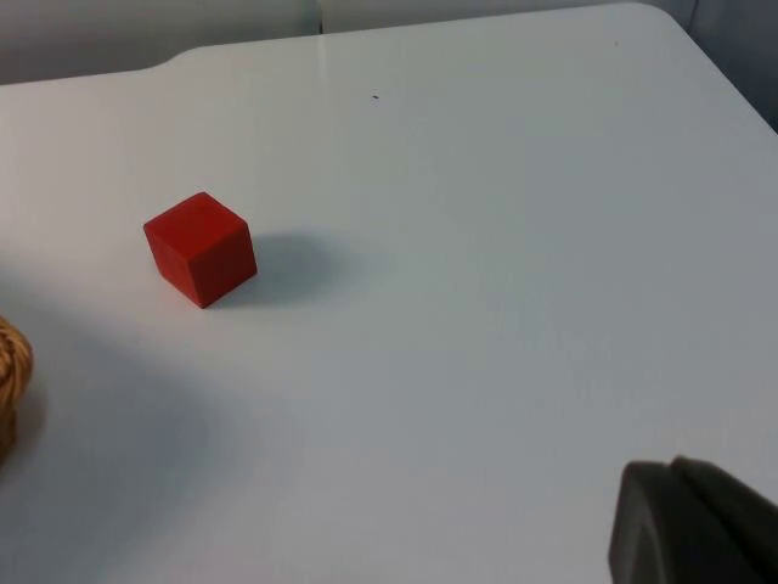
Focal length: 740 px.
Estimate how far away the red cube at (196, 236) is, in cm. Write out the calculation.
Real size ≈ 6.5 cm
Opposite edges: (176, 206), (230, 288)
Apparent size = sqrt((230 - 176)^2 + (288 - 206)^2) = 98 px
Distance from the camera = focal length * real size / apparent size = 740 * 6.5 / 98 = 49.1 cm
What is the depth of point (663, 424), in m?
0.447
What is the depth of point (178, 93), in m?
0.679
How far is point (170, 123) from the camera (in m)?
0.648
